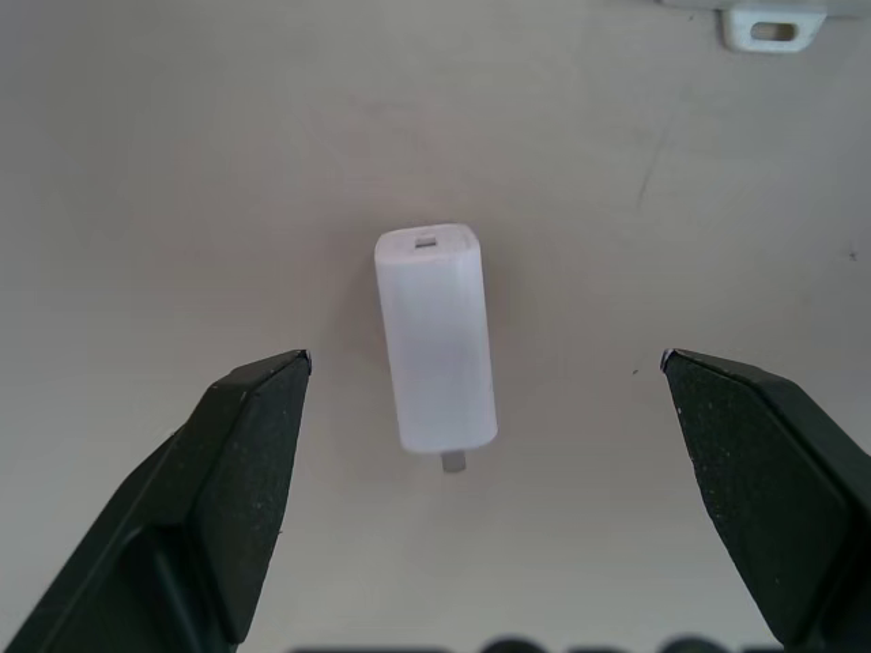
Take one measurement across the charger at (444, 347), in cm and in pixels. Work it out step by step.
Real size ≈ 2.3 cm
Endpoints: (388, 355), (488, 342)
Size in the image = √((488 - 388)² + (355 - 342)²) = 101 px
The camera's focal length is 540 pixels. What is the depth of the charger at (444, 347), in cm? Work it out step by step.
Distance from the camera = focal length · real size / size in the image = 540 · 2.3 / 101 = 12.3 cm
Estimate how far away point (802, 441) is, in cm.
6.6
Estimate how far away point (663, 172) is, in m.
0.142
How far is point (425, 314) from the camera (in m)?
0.118
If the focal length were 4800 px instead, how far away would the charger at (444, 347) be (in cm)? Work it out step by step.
Distance from the camera = focal length · real size / size in the image = 4800 · 2.3 / 101 = 109.3 cm
